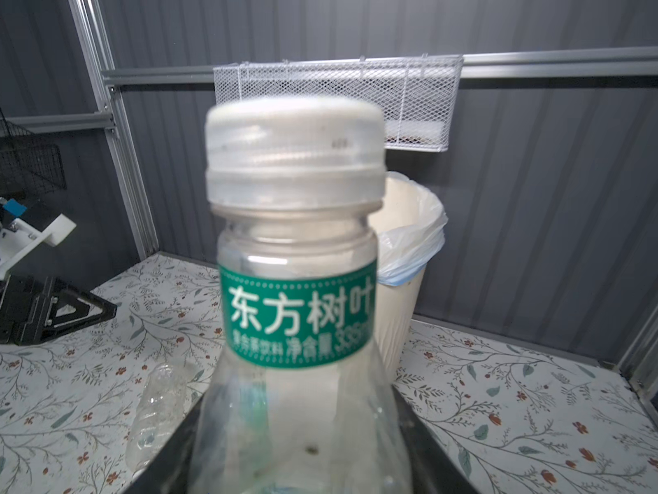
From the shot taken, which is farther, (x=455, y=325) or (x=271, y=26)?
(x=455, y=325)

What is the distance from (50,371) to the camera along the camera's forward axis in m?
0.459

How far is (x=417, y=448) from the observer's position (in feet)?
0.225

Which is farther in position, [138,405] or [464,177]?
[464,177]

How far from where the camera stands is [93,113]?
65.2cm

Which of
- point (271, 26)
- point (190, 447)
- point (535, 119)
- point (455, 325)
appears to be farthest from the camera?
point (455, 325)

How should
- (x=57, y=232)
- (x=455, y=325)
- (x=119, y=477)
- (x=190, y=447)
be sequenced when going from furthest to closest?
(x=455, y=325), (x=119, y=477), (x=57, y=232), (x=190, y=447)

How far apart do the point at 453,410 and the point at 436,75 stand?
48.3cm

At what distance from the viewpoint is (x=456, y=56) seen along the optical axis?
42.9cm

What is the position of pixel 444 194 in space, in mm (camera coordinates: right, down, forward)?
(214, -93, 543)

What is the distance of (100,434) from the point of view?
38.0 centimetres

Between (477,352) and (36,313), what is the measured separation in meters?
0.655

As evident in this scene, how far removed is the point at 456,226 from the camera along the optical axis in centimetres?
56.2

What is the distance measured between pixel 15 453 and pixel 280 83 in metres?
0.673

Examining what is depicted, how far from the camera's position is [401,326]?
1.197 feet

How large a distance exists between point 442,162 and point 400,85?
0.495 feet

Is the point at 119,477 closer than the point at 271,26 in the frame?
Yes

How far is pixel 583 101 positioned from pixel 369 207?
0.548 meters

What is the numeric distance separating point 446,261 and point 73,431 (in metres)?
0.690

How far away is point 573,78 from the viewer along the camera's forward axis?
0.426m

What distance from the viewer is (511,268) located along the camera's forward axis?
563 millimetres

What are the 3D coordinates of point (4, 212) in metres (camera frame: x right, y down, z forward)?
(-0.383, -0.038, 0.291)

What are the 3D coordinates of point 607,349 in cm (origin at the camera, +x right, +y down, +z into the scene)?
(51.5, 17.7, 57.3)
